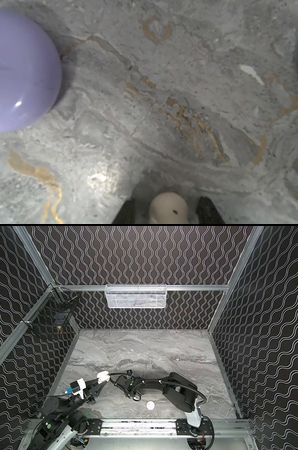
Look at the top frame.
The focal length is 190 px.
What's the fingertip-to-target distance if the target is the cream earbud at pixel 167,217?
0.005 metres
